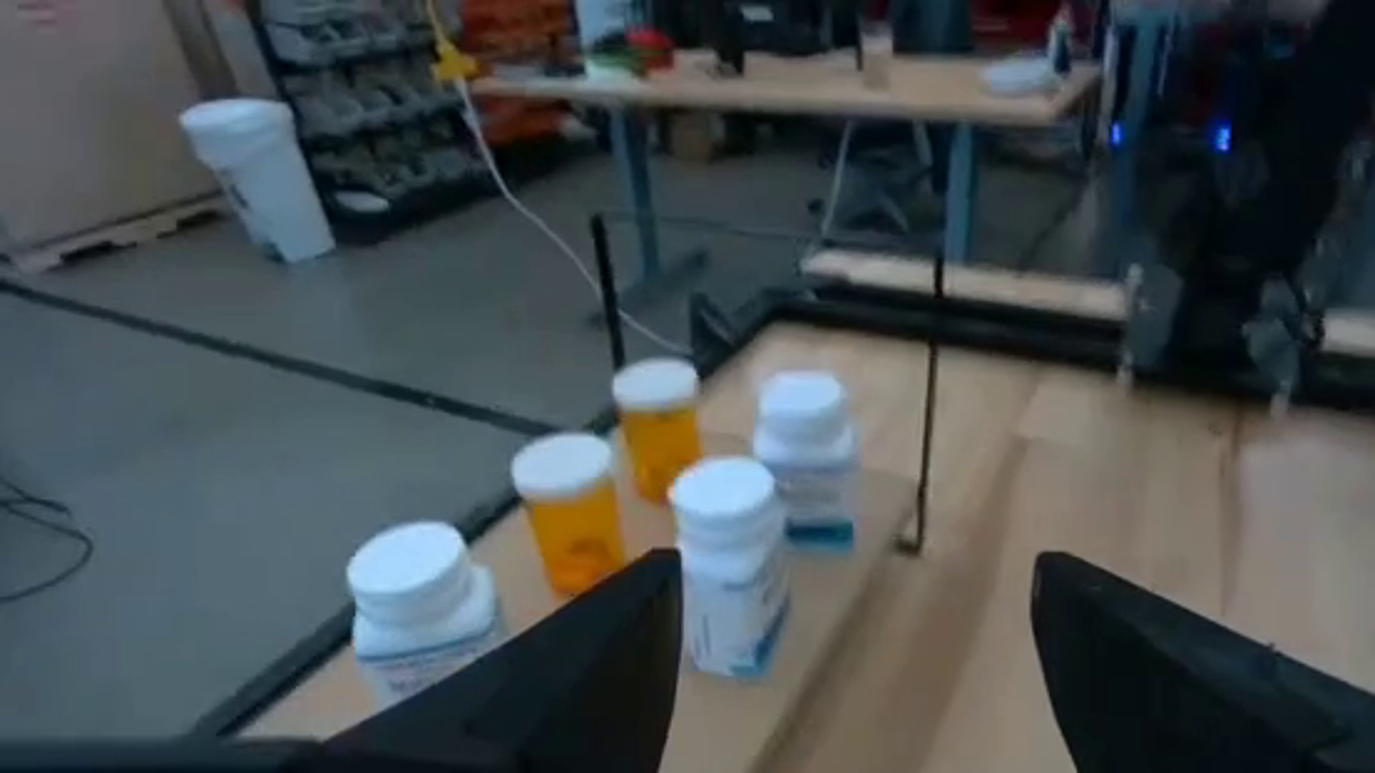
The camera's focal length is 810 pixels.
> If I crop a thin strip at a time from the left side, which of the white-capped white bottle at (x=806, y=443) or the white cap at (x=563, y=461) stays in the picture longer?
The white-capped white bottle
> If the white cap at (x=563, y=461) drifted to the left in the image, would it gain clearance from the white-capped white bottle at (x=806, y=443)?
Yes
